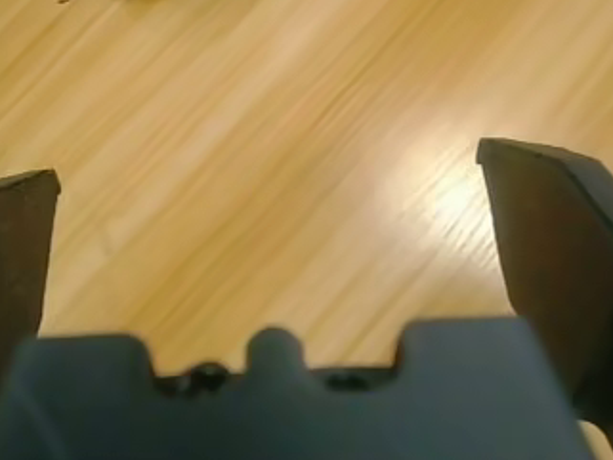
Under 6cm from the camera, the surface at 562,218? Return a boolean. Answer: False
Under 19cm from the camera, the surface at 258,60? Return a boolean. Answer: False
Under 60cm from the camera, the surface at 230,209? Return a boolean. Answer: True
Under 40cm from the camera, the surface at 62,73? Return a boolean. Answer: True
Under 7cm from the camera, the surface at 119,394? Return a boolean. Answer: True
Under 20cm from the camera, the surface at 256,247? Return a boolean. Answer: False
